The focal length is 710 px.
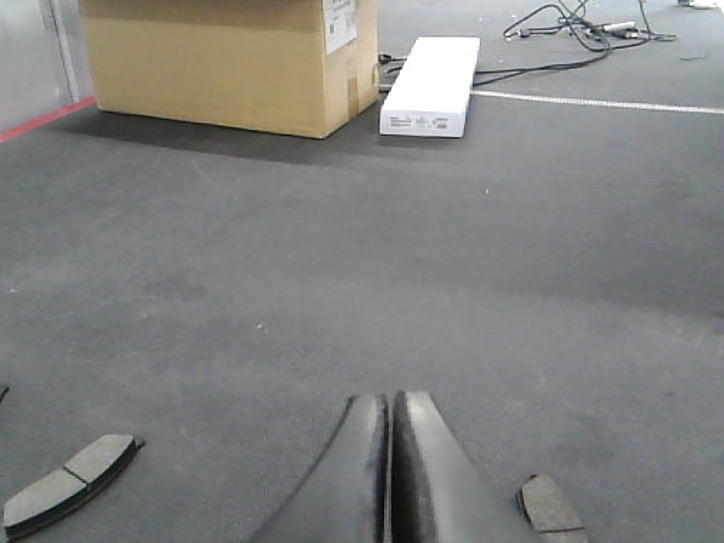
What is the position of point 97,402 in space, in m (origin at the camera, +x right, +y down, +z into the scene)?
(-0.217, 0.108, 0.592)

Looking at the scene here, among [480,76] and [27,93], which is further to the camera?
[480,76]

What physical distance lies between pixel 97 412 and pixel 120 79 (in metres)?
0.83

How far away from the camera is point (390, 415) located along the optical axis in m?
0.11

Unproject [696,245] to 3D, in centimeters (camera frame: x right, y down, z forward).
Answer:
(38.8, -3.1, 81.1)

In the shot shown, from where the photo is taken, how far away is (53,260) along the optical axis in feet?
2.65

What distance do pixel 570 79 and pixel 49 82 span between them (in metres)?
1.03

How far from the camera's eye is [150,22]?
1165mm

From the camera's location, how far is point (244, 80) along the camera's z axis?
115.6 centimetres

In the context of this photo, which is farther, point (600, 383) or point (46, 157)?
point (46, 157)

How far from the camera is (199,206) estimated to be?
93.4cm

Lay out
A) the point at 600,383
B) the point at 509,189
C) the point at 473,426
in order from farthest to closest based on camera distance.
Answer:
1. the point at 509,189
2. the point at 600,383
3. the point at 473,426

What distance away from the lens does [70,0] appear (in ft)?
4.44

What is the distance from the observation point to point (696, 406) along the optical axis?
0.57m

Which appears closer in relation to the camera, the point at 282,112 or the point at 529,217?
the point at 529,217

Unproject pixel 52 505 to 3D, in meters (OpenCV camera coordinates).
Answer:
(-0.207, 0.156, 0.483)

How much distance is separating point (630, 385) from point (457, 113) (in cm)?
65.4

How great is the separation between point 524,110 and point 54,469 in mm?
1008

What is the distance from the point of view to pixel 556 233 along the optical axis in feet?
2.77

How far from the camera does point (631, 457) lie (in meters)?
0.52

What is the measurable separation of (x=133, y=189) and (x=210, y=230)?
186 millimetres

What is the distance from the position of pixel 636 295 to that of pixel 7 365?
23.70 inches

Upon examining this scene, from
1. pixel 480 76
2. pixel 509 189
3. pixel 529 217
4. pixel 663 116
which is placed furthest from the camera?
pixel 480 76
